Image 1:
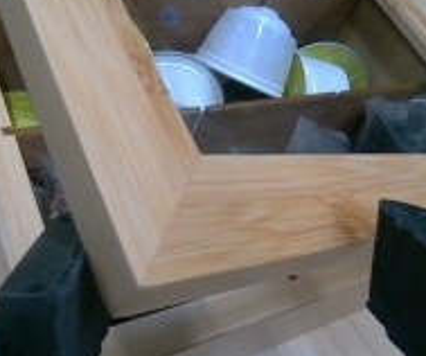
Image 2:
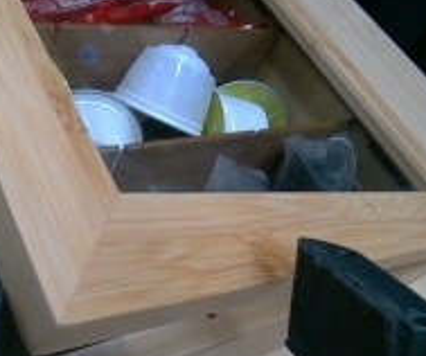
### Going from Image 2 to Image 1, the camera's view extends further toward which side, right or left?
Left.

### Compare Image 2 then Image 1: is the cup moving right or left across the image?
Right.

